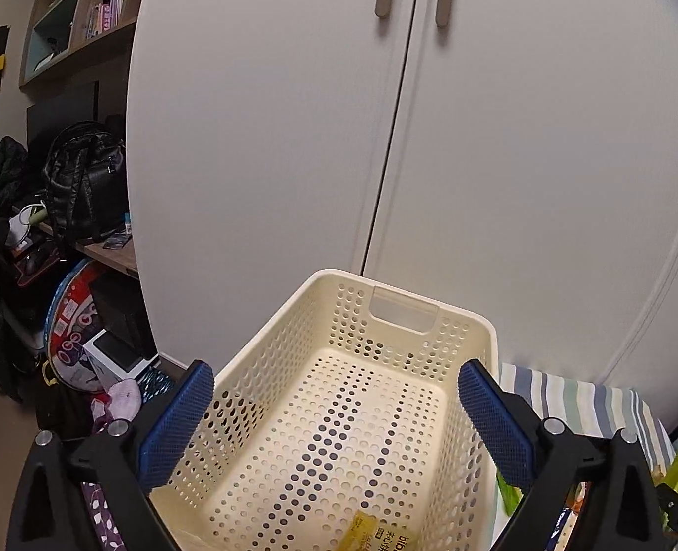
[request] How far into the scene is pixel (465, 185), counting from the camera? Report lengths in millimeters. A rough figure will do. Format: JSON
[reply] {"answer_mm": 303}
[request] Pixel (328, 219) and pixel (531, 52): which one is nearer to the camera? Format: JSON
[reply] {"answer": "pixel (531, 52)"}
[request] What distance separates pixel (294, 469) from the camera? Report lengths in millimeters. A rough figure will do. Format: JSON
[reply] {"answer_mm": 228}
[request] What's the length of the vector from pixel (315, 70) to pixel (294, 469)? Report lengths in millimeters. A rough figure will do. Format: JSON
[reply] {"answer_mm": 406}
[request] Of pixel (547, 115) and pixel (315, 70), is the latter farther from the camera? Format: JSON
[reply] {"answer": true}
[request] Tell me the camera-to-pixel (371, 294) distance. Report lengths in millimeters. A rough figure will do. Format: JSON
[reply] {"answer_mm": 315}
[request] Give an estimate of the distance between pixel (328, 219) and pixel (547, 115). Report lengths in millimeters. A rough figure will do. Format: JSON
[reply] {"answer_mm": 289}
